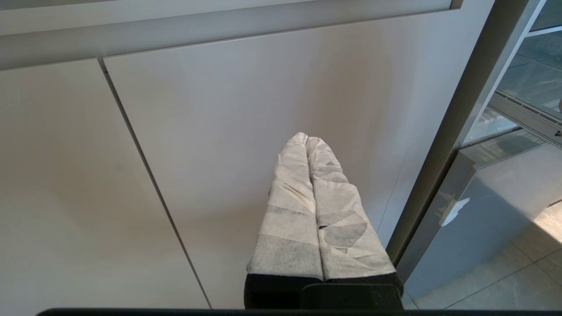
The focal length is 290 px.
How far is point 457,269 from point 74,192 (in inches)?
45.90

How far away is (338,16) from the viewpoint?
1.031ft

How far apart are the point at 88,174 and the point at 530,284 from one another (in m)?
1.525

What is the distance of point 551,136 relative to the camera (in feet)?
1.635

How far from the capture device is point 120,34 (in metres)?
0.253

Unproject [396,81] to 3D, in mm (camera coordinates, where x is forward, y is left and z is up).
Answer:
(415, -172, 113)

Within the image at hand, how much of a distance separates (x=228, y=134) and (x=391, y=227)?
1.931 ft

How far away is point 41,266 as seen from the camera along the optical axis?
37.8cm

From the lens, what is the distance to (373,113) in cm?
44.2

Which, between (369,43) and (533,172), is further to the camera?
(533,172)

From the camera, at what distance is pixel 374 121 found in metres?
0.456

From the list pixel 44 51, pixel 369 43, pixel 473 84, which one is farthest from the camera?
pixel 473 84

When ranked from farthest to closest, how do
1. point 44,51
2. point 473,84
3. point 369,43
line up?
1. point 473,84
2. point 369,43
3. point 44,51

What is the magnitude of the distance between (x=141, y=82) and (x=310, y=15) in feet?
0.606

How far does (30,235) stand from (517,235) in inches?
53.70

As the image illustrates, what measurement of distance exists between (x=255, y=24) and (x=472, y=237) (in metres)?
0.859

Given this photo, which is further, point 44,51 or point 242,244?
point 242,244

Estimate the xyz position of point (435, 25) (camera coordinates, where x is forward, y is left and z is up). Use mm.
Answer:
(372, -206, 175)

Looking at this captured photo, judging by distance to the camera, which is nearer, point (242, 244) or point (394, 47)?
point (394, 47)

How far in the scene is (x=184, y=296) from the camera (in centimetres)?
56.4

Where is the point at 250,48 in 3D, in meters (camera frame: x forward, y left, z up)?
(0.298, 0.028, 0.115)

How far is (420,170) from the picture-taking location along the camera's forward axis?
2.187ft

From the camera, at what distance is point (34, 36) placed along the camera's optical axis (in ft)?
0.770
